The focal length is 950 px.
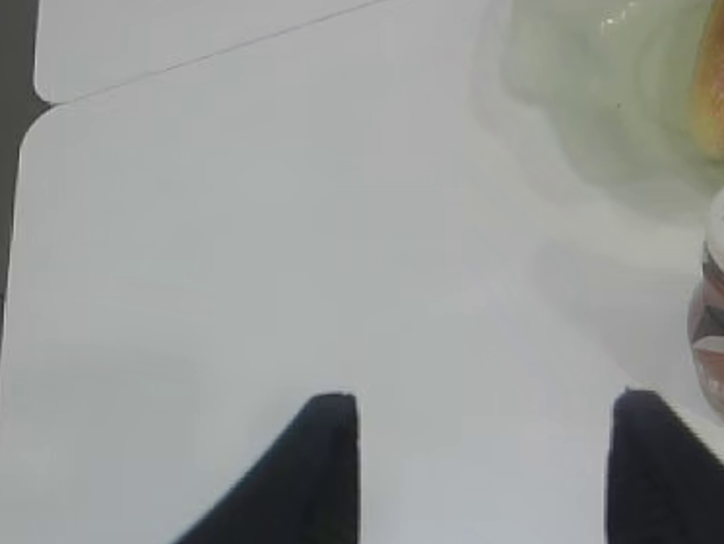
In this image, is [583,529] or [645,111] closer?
[583,529]

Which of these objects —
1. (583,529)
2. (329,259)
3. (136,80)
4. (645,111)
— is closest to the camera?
(583,529)

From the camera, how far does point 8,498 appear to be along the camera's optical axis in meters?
0.56

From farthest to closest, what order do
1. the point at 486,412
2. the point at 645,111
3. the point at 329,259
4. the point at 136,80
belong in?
1. the point at 136,80
2. the point at 329,259
3. the point at 645,111
4. the point at 486,412

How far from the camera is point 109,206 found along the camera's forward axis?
615 mm

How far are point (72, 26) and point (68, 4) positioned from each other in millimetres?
22

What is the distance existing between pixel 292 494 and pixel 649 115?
1.455 ft

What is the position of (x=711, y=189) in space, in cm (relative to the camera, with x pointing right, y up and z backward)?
(17.5, 4.1, -46.2)

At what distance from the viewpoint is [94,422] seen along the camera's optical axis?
553mm

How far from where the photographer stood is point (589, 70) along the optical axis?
1.663 ft

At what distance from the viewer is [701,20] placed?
503 millimetres

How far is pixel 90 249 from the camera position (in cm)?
60.6

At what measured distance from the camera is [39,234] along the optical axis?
2.058ft

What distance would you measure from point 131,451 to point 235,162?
177 mm

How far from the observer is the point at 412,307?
0.50 metres

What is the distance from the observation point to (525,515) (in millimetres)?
439

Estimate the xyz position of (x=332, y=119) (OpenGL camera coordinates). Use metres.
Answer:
(-0.018, 0.092, -0.576)

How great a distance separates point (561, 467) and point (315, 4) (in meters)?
0.34

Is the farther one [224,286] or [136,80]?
[136,80]

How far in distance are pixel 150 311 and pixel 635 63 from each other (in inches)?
12.20

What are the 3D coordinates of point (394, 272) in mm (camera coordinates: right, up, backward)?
(18, -1, -517)

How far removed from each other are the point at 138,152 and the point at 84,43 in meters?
0.12

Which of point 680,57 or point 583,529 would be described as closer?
point 583,529
